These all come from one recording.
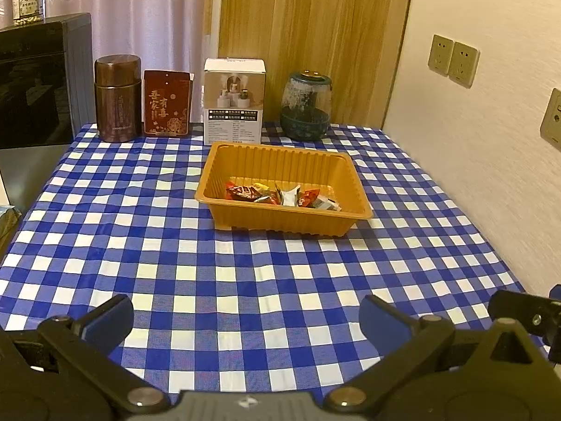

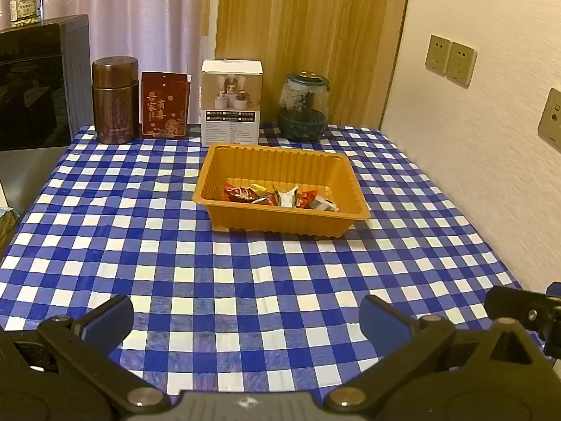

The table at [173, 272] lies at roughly 18.5 inches from the camera.
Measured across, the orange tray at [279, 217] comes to 10.7 inches.
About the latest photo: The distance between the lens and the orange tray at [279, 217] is 20.7 inches.
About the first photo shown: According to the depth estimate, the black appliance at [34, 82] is 31.9 inches from the camera.
